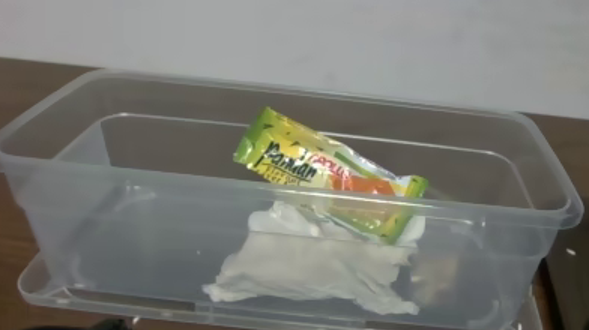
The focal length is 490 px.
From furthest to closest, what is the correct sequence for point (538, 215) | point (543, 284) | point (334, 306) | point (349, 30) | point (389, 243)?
1. point (349, 30)
2. point (543, 284)
3. point (334, 306)
4. point (389, 243)
5. point (538, 215)

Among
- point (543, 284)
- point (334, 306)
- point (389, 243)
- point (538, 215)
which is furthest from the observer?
point (543, 284)

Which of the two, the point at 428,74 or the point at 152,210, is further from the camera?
the point at 428,74

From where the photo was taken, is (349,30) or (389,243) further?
(349,30)

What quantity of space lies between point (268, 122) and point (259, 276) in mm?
115

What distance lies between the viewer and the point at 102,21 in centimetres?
63.3

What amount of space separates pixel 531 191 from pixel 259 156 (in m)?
0.186

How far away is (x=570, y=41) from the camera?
1.753ft

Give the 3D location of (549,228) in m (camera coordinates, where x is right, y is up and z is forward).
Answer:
(0.131, -0.033, 0.236)

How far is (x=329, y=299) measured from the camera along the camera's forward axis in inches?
11.48

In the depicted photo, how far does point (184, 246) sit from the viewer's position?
0.927 feet

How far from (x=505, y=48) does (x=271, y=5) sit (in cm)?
28.2

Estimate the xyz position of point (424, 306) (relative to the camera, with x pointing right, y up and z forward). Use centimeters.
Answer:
(7.9, -8.6, 28.7)

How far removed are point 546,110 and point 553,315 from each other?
0.355 metres

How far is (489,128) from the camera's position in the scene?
1.099 feet

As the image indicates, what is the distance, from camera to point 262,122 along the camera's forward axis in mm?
353

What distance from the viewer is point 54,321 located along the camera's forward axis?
30.6 cm

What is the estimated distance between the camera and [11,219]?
1.281ft

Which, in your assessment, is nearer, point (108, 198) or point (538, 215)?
point (538, 215)

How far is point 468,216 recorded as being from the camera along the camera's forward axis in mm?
236

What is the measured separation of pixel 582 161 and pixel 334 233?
0.367m

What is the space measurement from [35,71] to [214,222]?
1.620ft

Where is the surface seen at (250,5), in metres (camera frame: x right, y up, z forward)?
(-0.050, 0.188, 0.588)
